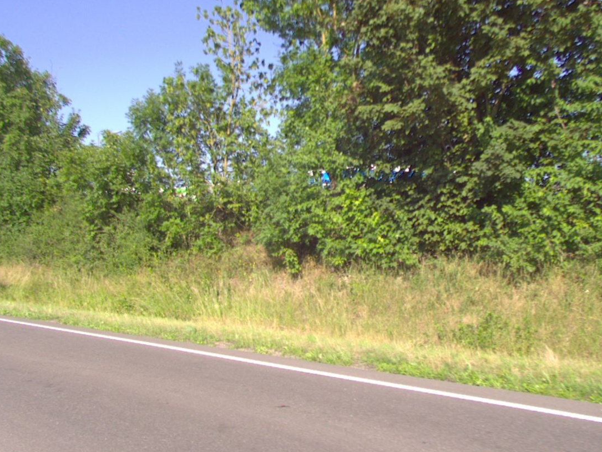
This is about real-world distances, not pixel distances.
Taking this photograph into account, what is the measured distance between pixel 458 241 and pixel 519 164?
73.3 inches

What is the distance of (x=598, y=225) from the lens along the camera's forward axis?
9.31 m

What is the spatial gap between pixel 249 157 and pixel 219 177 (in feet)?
5.74

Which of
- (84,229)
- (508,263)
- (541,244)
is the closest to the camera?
(541,244)

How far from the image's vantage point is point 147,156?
16201mm

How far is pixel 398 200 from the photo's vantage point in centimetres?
1215

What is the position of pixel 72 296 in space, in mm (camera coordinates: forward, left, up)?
(17214, 7214, -2159)

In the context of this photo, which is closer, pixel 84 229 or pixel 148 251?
pixel 148 251

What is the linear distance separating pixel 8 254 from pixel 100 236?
27.4ft

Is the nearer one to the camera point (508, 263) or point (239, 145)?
point (508, 263)

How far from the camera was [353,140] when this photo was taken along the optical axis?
14.2 m

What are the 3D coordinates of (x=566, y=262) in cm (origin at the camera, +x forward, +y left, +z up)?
(967, -458, -62)

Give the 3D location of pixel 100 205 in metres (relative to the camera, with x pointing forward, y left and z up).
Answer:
(18.82, 6.89, 0.66)

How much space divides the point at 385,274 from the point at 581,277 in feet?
12.5

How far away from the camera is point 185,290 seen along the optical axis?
1393cm

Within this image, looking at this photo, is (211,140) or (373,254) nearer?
(373,254)

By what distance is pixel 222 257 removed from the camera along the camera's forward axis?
1590 cm

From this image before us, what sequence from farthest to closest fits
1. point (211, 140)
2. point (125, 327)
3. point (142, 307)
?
point (211, 140) → point (142, 307) → point (125, 327)

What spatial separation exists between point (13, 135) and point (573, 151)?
2328 cm

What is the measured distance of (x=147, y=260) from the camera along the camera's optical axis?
17.1m

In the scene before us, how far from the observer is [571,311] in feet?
29.1

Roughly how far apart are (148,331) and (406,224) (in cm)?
561

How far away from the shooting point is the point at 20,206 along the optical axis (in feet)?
77.1
